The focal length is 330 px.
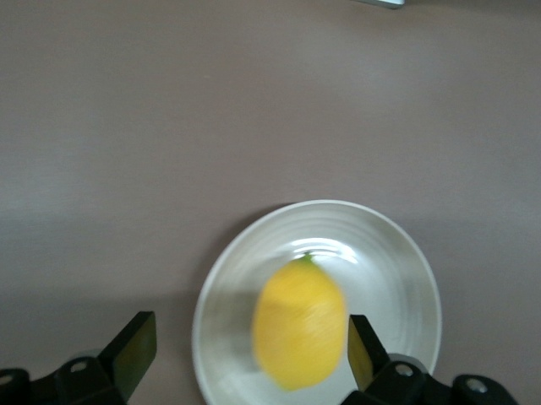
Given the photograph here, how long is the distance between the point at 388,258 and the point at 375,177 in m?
0.071

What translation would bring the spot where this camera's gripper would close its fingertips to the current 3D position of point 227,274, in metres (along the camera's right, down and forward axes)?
(-0.022, -0.013, 0.073)

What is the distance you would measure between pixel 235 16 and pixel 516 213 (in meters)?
0.320

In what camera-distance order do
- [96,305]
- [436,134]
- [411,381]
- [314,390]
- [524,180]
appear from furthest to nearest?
[524,180] > [436,134] > [314,390] > [96,305] > [411,381]

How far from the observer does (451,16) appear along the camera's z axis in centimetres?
31.4

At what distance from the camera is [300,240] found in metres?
0.257

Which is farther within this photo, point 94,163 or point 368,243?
point 368,243

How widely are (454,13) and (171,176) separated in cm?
30.9

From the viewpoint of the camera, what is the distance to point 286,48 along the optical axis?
10.83 inches

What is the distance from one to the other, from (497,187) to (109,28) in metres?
0.369

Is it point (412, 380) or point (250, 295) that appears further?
point (250, 295)

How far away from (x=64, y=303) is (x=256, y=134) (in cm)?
18.8

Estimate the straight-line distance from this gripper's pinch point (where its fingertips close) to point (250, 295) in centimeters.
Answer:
8.4

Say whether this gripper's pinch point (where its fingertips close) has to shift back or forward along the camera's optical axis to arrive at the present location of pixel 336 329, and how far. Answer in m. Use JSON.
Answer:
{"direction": "forward", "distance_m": 0.039}

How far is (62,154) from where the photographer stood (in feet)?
0.766

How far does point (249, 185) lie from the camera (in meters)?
0.262

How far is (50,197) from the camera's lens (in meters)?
0.230

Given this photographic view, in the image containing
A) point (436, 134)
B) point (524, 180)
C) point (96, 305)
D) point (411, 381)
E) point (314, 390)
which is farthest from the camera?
point (524, 180)

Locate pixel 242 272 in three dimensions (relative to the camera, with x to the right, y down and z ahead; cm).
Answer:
(-2.3, 4.9, 24.4)

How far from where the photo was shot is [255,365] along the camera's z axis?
9.70 inches

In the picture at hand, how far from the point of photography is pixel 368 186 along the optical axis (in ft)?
0.936

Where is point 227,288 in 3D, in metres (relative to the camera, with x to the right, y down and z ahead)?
(-0.033, 0.061, 0.240)

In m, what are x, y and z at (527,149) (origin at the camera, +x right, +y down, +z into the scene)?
(0.257, -0.057, 0.327)

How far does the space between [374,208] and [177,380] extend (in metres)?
0.209

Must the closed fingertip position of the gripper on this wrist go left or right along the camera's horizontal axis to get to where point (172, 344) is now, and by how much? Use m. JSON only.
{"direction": "left", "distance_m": 0.065}

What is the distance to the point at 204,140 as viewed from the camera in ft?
0.840

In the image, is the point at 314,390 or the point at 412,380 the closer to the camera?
the point at 412,380
